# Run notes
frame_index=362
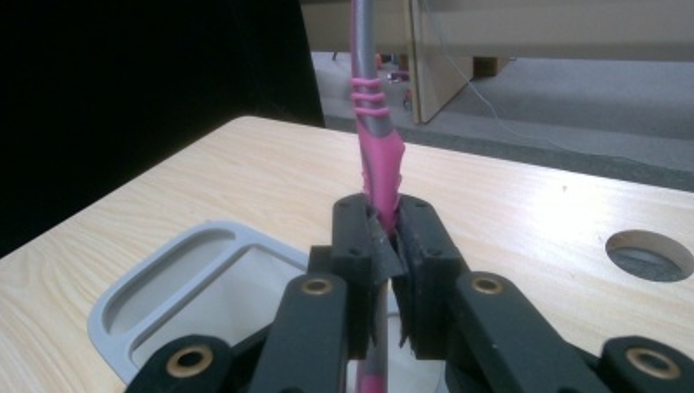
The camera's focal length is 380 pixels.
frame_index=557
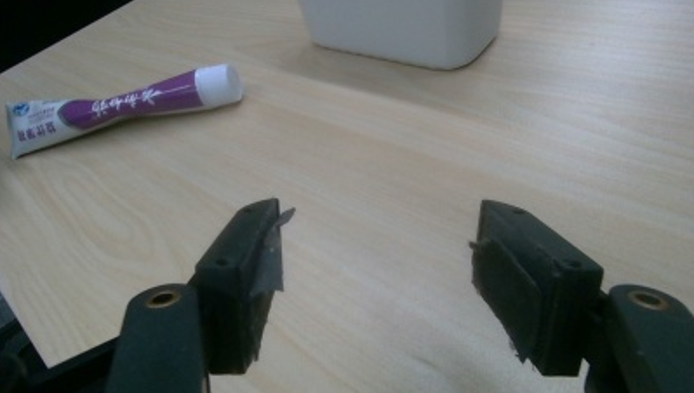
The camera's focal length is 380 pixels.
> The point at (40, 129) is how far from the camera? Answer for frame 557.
It's roughly 281 millimetres from the lens.
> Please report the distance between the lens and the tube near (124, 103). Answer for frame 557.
I'd say 266 millimetres.
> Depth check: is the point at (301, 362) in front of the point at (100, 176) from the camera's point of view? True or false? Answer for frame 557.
True
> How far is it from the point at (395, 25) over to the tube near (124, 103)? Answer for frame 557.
I'd say 196 millimetres.
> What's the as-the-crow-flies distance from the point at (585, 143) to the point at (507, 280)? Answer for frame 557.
Roughly 142 millimetres.
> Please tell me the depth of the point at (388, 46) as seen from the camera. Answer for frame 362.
It's roughly 1639 millimetres from the lens.
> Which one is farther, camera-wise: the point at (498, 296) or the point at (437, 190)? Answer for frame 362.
The point at (437, 190), I'd say.
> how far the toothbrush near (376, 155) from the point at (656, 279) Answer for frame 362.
Somewhere around 261 millimetres.
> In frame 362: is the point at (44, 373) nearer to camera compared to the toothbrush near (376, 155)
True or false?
False
